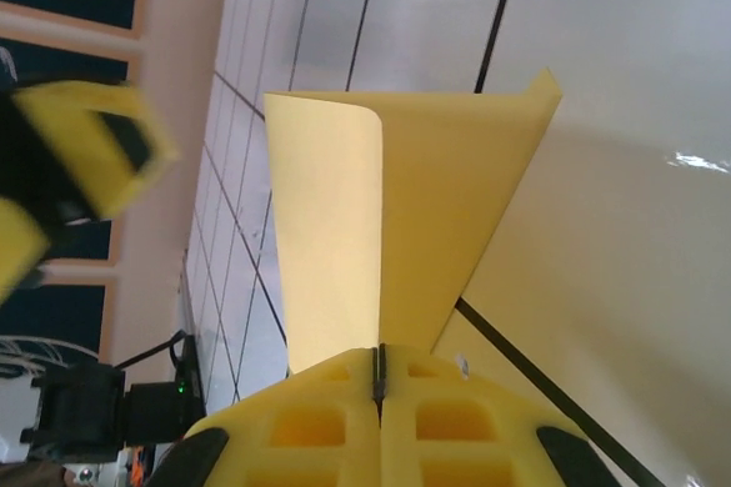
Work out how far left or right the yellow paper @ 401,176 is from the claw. Right: 0.5 cm
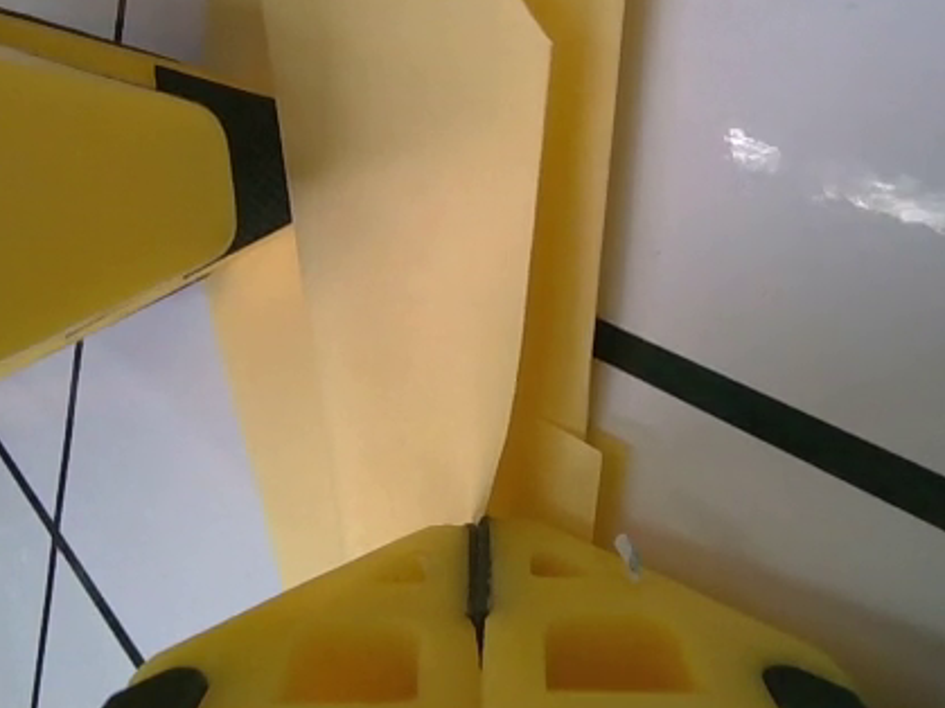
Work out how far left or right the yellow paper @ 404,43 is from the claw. Left: 0.9 cm
